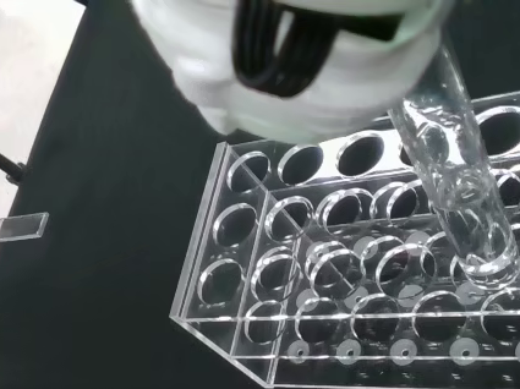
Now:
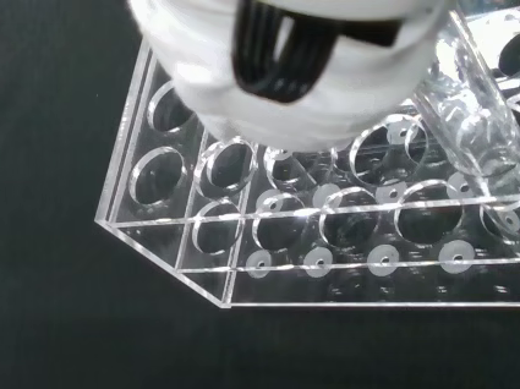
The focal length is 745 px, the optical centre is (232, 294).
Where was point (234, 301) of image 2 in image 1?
[276, 383]
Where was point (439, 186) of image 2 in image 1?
[448, 296]
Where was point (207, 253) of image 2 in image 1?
[256, 343]
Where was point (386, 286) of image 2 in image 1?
[406, 373]
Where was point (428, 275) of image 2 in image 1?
[441, 367]
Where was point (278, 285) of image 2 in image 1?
[314, 370]
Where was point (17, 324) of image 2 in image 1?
out of view
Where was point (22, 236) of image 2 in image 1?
[91, 321]
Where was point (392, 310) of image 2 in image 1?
out of view
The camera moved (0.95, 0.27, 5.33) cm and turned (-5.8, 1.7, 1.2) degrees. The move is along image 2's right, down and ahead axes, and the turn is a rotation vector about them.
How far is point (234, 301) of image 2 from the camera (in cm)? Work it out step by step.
Same point in image 1: (276, 383)
Lens distortion: small
Corrected for the turn = (276, 383) rotated by (5.8, -1.7, -1.2) degrees = (255, 306)
Disparity in x = 255 - 234 = 21 px
Pixels from centre = 255 - 232 = 23 px
Depth = (focal length * move right - pixels from centre * move ahead) / disparity = (745 * 0.95 - 23 * 5.33) / 21 = (707.75 - 122.59) / 21 = 585.16 / 21 = 27.9 cm
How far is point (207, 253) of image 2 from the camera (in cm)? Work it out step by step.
Same point in image 1: (256, 343)
Lens distortion: small
Corrected for the turn = (256, 343) rotated by (5.8, -1.7, -1.2) degrees = (234, 267)
Disparity in x = 234 - 207 = 27 px
Pixels from centre = 234 - 232 = 2 px
Depth = (focal length * move right - pixels from centre * move ahead) / disparity = (745 * 0.95 - 2 * 5.33) / 27 = (707.75 - 10.66) / 27 = 697.09 / 27 = 25.8 cm
